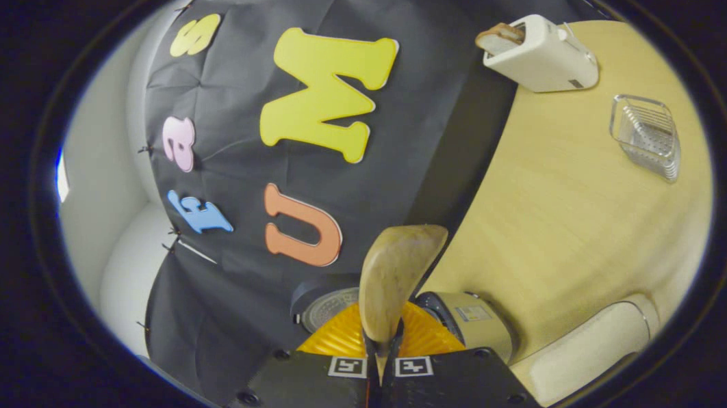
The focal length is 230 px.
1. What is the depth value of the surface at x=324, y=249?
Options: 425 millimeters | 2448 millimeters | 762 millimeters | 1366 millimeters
762 millimeters
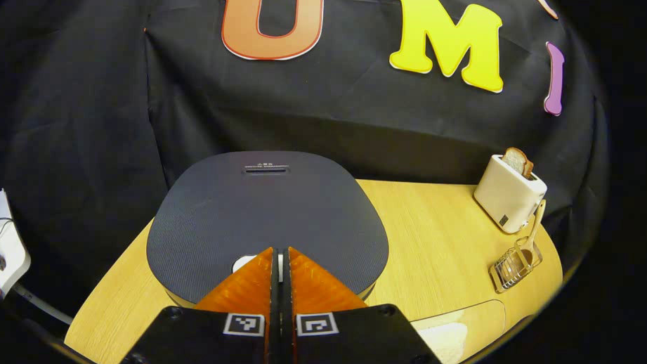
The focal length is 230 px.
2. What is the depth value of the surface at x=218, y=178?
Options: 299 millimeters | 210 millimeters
210 millimeters
